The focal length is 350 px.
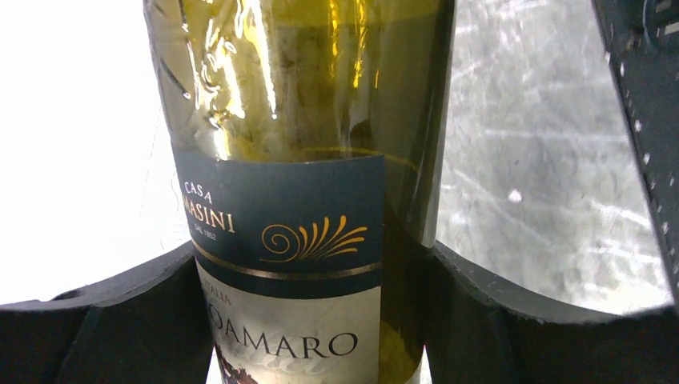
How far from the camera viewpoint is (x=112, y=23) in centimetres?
69.1

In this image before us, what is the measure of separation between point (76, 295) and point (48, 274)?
2.087 feet

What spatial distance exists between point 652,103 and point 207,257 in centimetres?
25.9

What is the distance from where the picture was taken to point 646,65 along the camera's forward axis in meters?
0.21

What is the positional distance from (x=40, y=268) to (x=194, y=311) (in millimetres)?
635

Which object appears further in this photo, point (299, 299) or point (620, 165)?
point (620, 165)

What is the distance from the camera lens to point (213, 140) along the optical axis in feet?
0.22

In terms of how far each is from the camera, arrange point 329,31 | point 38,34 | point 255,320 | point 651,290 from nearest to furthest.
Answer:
1. point 329,31
2. point 255,320
3. point 651,290
4. point 38,34

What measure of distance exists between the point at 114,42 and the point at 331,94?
2.703 ft

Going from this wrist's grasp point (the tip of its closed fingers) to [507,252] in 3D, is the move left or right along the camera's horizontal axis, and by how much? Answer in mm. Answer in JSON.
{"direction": "right", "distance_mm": 133}

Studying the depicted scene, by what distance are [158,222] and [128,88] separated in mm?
291

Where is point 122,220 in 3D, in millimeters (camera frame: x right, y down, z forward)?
(-404, 49, 640)

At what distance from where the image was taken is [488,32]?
28.7 cm

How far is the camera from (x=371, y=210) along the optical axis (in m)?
0.07

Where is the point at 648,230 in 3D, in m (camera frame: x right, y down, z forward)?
(0.182, 0.021, 0.201)

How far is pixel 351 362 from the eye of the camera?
0.09 metres

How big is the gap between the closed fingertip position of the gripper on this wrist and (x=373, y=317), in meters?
0.07

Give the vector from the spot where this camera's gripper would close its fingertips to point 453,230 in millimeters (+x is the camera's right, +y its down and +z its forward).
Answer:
(104, 14, 146)

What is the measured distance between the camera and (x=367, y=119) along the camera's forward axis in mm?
65

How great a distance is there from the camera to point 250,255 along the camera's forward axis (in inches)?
2.89

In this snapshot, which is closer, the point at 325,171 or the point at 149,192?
the point at 325,171

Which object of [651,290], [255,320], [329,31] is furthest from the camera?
[651,290]

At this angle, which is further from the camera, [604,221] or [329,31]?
[604,221]

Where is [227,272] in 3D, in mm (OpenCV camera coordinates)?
(-25, 18, 78)

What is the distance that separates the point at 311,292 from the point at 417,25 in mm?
58

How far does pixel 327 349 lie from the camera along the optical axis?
0.271ft

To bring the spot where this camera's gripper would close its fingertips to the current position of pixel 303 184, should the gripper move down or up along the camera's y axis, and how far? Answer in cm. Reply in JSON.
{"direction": "up", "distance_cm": 1.9}
